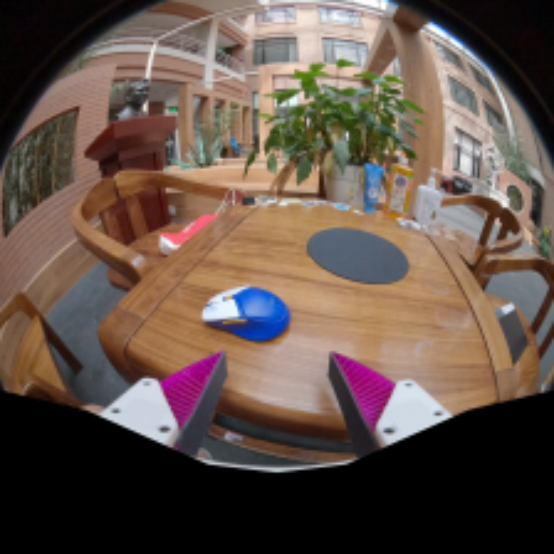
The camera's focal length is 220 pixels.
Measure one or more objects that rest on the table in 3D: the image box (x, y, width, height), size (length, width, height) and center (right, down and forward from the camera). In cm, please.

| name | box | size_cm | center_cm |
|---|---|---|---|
| blue and white mouse | [203, 287, 86, 54] | [10.0, 4.9, 3.7] | [-3.6, 4.5, 25.4] |

